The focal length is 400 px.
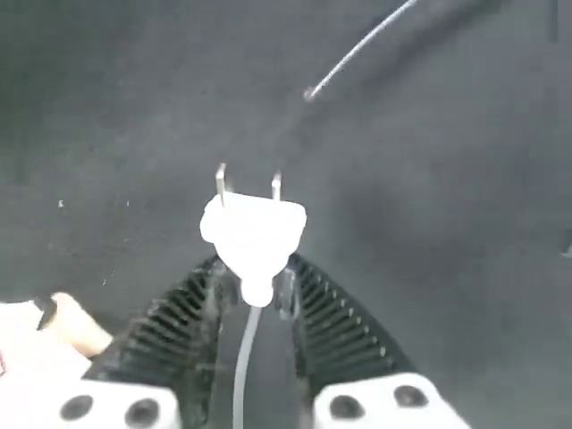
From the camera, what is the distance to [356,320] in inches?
3.89

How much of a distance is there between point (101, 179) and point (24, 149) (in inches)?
1.36

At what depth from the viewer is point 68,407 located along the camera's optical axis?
2.89 inches

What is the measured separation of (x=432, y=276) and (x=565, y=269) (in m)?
0.08

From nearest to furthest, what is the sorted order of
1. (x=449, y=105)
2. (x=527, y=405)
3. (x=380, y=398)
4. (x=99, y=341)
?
1. (x=380, y=398)
2. (x=449, y=105)
3. (x=99, y=341)
4. (x=527, y=405)

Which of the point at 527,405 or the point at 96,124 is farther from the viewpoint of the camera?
the point at 527,405

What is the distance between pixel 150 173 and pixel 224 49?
0.07m

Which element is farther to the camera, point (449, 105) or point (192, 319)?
point (449, 105)

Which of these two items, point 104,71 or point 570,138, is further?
point 570,138

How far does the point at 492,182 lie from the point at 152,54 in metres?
0.18

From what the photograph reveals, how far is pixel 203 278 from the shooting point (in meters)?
0.11

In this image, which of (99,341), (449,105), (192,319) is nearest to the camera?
(192,319)

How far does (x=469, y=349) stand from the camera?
251 mm

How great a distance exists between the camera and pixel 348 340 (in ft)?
0.30

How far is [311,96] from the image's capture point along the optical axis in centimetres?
18.7

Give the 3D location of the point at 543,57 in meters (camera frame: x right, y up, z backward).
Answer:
(0.123, 0.071, -0.189)

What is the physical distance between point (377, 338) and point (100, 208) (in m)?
0.15

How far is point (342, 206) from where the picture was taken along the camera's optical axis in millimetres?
208

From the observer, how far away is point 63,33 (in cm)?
16.9

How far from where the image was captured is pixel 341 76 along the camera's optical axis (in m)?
0.18

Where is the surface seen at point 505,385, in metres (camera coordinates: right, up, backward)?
(0.146, -0.114, -0.265)

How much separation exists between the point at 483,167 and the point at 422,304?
8.4 centimetres

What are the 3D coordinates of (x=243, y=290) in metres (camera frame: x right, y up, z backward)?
(-0.011, -0.024, -0.124)
